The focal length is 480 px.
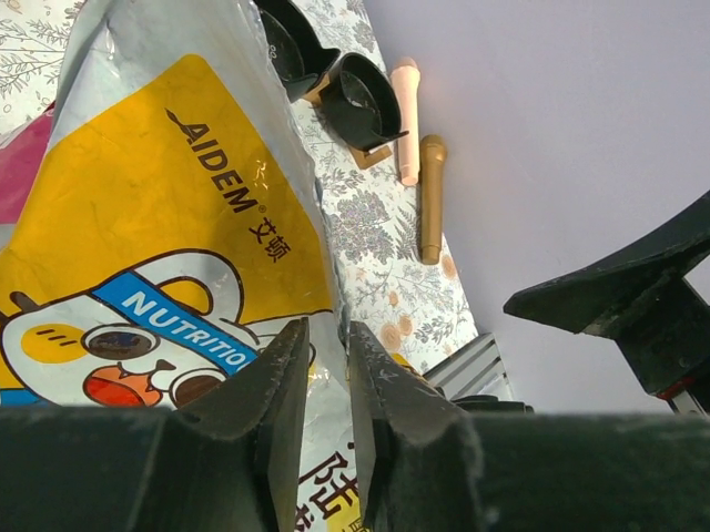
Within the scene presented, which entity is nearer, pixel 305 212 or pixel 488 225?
pixel 305 212

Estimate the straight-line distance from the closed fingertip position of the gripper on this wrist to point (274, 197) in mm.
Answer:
48

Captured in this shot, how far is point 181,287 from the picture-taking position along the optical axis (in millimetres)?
167

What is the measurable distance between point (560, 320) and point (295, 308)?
0.521 ft

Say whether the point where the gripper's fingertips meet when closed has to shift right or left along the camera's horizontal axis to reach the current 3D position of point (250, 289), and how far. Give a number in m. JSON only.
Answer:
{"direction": "left", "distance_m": 0.030}

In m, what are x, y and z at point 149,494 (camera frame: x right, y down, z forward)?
(-0.015, 0.016, 0.033)

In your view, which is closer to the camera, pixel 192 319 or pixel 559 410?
pixel 192 319

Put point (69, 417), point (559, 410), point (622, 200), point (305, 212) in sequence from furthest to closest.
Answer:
point (559, 410)
point (622, 200)
point (305, 212)
point (69, 417)

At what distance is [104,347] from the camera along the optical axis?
177mm

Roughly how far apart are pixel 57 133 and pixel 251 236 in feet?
0.219

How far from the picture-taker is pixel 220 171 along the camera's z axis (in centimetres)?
15.3

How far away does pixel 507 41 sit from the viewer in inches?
28.85

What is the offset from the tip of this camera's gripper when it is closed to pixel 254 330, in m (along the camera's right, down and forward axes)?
(-0.032, 0.006, 0.044)

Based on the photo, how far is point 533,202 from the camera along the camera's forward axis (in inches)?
29.59

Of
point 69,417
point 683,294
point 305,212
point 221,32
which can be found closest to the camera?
point 69,417

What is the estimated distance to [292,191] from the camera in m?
0.155

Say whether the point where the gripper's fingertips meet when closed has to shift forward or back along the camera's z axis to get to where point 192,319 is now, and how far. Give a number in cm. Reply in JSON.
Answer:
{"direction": "forward", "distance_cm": 2.9}

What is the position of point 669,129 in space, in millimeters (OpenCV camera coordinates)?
(410, -179, 637)

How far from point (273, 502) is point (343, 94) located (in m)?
0.582

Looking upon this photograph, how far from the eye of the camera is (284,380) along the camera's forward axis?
0.095 m

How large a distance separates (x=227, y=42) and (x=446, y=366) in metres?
0.625

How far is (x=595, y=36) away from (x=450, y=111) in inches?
8.87

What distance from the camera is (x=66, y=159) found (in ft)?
0.446

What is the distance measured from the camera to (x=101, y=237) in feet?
0.484

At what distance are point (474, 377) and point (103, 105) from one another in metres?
0.691

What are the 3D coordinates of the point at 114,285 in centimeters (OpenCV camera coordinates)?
(-8.3, 0.7, 16.0)
